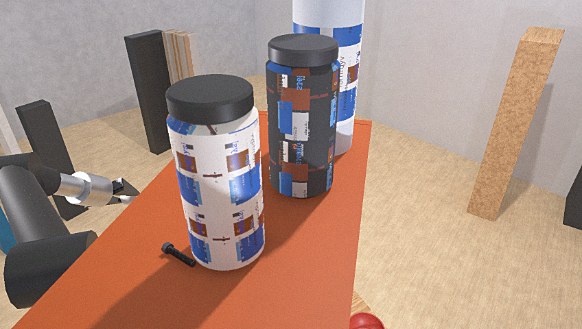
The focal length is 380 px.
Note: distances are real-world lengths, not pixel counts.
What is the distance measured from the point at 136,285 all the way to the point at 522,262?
2.20 metres

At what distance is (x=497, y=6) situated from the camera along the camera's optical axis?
2.37 m

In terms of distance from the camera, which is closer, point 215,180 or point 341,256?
point 215,180

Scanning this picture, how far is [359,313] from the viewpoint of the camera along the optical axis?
0.93m

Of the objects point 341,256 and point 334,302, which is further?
point 341,256

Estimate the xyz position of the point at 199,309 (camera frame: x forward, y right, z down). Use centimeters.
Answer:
(27.5, -6.7, 10.5)

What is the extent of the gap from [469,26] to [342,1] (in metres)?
2.58

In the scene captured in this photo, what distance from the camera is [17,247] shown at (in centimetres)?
38.2

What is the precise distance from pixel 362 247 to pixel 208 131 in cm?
196.6

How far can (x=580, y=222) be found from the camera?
7.151 ft

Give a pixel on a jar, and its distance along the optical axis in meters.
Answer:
(218, 168), 0.248 meters

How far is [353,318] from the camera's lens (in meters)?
0.93

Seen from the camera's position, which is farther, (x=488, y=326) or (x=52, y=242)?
(x=488, y=326)

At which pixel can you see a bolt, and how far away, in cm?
(177, 254), 31.2 cm

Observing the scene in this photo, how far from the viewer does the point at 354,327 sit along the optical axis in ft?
3.03

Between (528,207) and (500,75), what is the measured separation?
34.50 inches

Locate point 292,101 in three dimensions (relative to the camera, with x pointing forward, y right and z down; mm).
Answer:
(325, 1, -54)

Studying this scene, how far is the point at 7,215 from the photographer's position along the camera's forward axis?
48.5 centimetres

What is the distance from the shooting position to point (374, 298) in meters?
1.80
